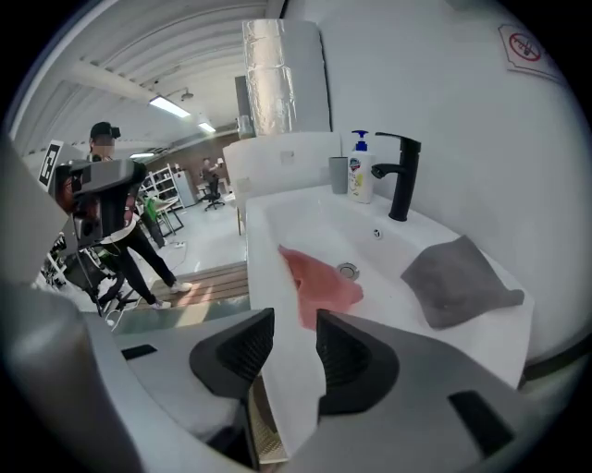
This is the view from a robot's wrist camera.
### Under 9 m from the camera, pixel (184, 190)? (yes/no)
Yes

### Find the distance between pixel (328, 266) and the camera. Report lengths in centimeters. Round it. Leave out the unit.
24

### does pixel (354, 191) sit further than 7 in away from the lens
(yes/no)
Yes

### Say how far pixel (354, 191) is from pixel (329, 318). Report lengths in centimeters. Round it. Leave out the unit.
39

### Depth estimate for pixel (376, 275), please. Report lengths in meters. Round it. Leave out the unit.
0.30

